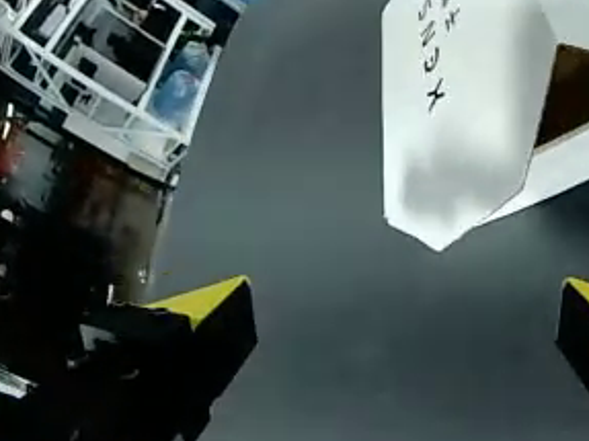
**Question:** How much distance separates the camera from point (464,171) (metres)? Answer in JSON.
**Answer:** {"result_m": 0.176}

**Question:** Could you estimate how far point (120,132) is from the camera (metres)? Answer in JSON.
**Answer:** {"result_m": 3.259}

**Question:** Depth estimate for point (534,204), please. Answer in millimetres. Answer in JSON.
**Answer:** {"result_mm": 203}

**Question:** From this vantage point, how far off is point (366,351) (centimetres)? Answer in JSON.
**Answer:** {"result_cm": 26.9}

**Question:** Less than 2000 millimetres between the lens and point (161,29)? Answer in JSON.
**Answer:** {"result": false}

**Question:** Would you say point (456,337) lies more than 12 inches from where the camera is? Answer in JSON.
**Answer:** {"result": false}

